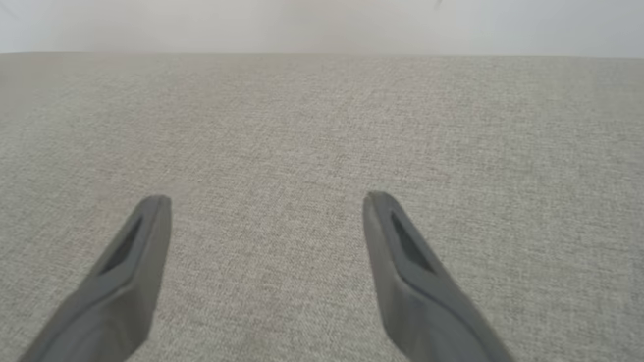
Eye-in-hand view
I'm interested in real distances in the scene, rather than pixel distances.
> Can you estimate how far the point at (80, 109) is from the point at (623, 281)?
31.7 cm.
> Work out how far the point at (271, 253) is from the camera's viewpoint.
18.3 cm.
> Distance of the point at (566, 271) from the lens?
16.4 cm.
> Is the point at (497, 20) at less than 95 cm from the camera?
Yes.
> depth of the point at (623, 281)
15.9 cm.
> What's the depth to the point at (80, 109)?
31.8 cm.
